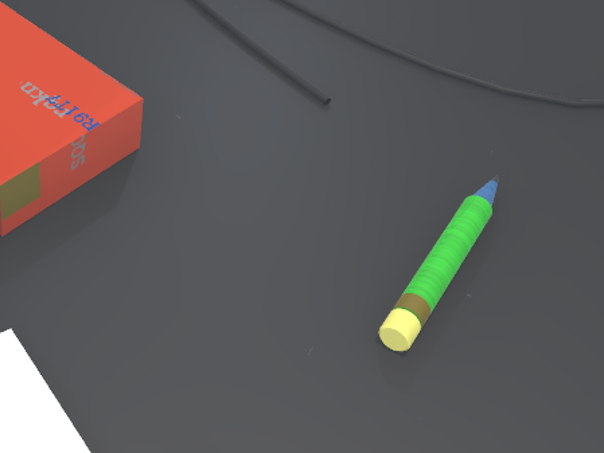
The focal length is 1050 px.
Question: What's the distance from my viewpoint to the box @ (32, 116) in metres?
Answer: 0.421

Question: For the log: distance between the box @ (32, 116) and the spot at pixel (120, 394) in metres?
Answer: 0.121

Question: the camera and the spot at pixel (6, 168) less than 0.94 m apart?
Answer: Yes

Question: How far into the scene is the spot at pixel (120, 394), counting from the camera in metres?
Answer: 0.375

Question: So how far away from us is the spot at pixel (88, 445) in this picture in metres?
Answer: 0.359

